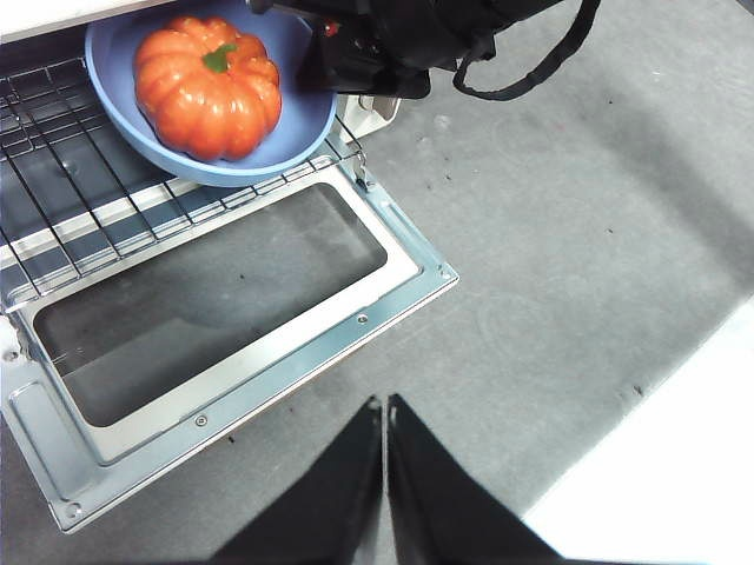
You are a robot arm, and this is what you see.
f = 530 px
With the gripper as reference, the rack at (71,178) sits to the left.
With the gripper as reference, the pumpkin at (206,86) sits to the left.
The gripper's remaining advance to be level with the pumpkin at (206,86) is 22 cm.
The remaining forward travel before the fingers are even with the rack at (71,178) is 28 cm.
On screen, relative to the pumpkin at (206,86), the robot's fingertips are lower.
